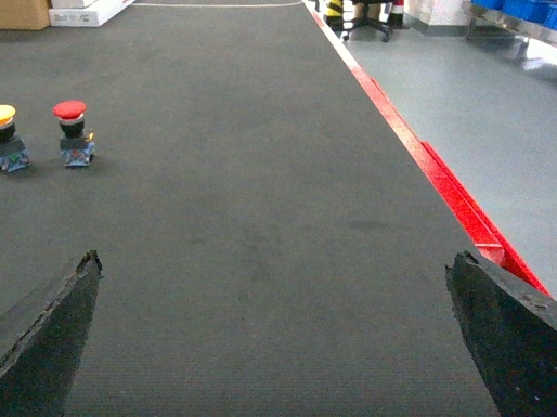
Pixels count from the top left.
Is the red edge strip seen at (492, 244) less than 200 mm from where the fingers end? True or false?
False.
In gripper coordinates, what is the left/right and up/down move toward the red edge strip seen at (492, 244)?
Right: 253 mm, then down: 221 mm.
